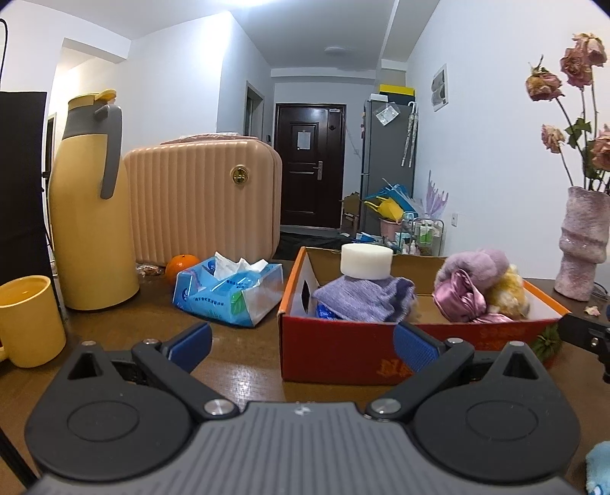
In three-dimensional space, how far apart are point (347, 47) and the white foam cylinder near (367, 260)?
384.7 centimeters
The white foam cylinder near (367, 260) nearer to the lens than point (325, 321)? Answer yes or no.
no
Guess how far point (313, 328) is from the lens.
22.3 centimeters
